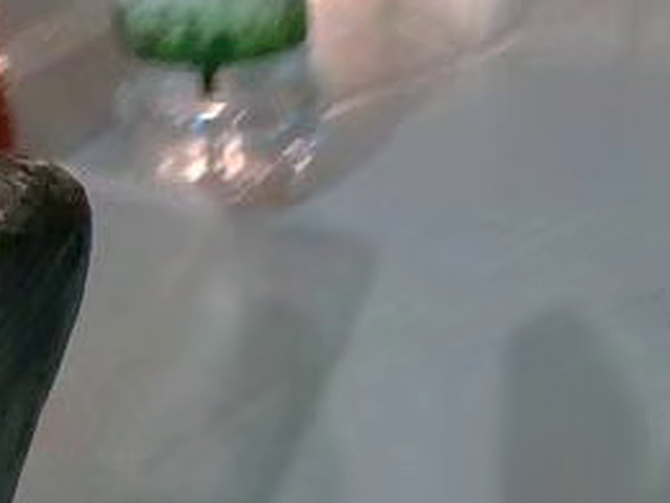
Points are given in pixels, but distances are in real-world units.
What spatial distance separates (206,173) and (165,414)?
3.80 inches

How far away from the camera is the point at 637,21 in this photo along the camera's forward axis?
422mm

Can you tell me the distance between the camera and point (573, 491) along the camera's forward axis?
0.673 feet

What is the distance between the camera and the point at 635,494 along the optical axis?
20.4 centimetres

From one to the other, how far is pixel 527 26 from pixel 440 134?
0.358 feet

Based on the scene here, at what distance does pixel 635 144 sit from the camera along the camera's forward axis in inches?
12.99

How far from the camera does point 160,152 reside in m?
0.31

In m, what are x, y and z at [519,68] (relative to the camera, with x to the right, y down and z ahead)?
(0.070, -0.070, 0.388)

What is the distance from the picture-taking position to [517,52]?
401 millimetres

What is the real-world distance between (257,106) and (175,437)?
10.3 centimetres

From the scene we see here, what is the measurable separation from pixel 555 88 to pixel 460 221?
10.2 cm

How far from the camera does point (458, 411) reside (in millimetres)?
226

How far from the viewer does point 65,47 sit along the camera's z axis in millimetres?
420

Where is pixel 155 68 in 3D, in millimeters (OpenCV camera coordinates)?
(-50, -52, 288)

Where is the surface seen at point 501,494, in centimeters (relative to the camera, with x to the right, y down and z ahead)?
(3.2, 4.6, 20.5)

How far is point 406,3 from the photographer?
45.3 centimetres
